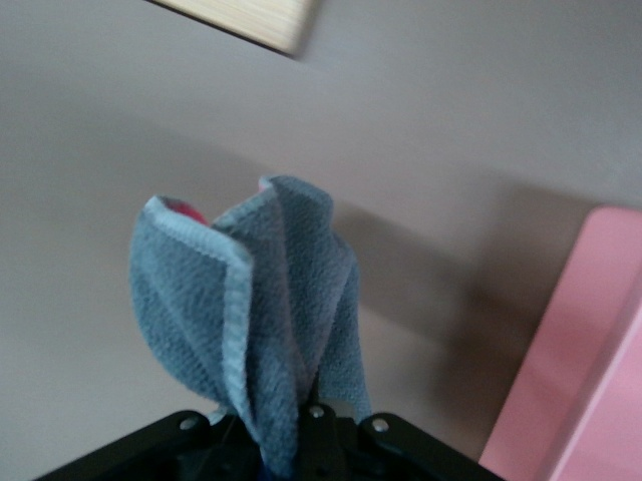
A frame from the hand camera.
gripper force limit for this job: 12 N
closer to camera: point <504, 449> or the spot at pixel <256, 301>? The spot at pixel <256, 301>.
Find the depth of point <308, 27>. It's about 10.5 inches away.
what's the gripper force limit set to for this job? the gripper force limit is set to 12 N.
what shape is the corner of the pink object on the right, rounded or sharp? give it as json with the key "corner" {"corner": "rounded"}
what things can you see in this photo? there's a blue cloth in a black gripper, a pink plastic-looking object on the right, and the corner of a pale wooden-looking piece at the top, all over a plain grey surface.
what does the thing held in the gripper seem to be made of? soft, fuzzy fabric
